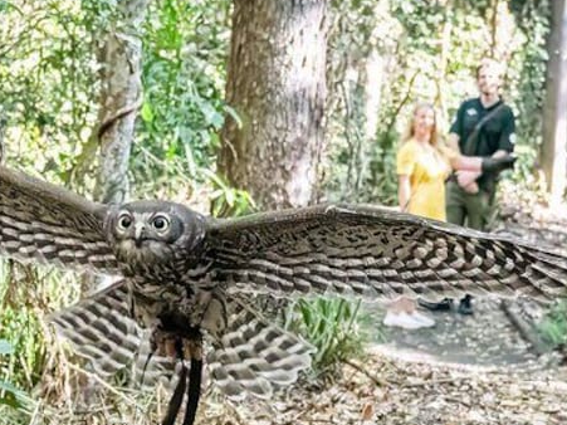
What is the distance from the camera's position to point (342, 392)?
673 cm

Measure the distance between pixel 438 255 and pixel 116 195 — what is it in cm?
171

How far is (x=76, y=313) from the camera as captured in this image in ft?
15.1

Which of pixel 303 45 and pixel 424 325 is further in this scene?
pixel 424 325

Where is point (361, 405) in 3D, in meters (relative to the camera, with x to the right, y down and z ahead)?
(0.44, 1.10, 6.51)

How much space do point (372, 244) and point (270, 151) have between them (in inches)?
104

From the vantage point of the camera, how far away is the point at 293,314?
679cm

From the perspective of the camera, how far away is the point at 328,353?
6.92 metres

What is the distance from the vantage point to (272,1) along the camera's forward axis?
21.9ft

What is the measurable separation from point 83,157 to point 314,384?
207 cm

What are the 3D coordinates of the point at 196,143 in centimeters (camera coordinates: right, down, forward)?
(-56, -44, 745)

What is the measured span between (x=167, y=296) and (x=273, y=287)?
1.52 ft

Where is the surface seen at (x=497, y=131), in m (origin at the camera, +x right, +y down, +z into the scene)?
(1.86, -0.70, 10.10)

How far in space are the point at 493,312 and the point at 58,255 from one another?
7679 mm

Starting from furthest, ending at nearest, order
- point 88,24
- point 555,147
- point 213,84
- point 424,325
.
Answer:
1. point 555,147
2. point 424,325
3. point 213,84
4. point 88,24

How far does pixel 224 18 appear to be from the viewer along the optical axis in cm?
982

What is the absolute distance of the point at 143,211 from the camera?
3.67m

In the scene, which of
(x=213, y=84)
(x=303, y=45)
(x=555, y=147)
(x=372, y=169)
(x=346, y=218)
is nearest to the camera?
(x=346, y=218)

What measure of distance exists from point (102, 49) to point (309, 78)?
4.36ft

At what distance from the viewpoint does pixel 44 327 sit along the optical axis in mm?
5484

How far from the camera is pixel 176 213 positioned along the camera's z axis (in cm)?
373

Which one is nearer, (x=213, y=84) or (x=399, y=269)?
(x=399, y=269)

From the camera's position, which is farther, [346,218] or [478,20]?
[478,20]
